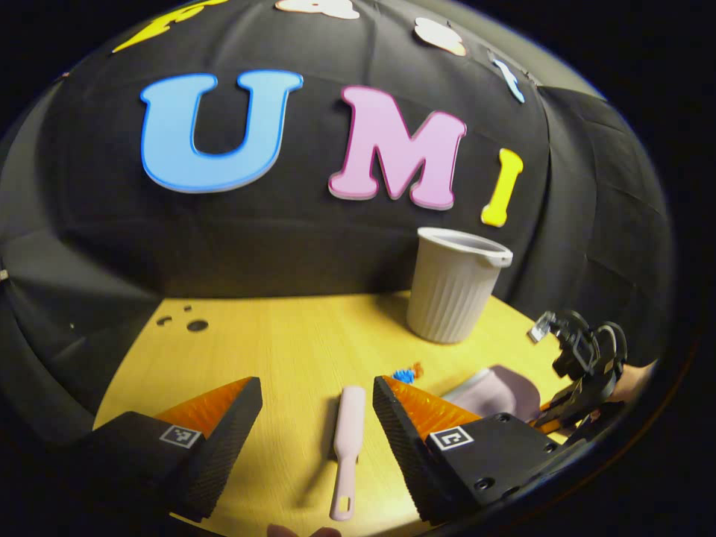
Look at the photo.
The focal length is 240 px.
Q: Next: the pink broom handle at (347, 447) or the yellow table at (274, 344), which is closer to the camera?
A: the pink broom handle
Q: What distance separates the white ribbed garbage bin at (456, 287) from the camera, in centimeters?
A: 48.1 cm
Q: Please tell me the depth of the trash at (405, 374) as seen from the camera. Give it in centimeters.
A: 40.5 cm
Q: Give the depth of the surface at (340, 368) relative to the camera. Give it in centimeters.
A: 41.8 cm
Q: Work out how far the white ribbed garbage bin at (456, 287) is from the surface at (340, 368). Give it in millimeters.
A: 303 mm
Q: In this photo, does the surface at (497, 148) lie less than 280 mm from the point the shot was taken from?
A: nope
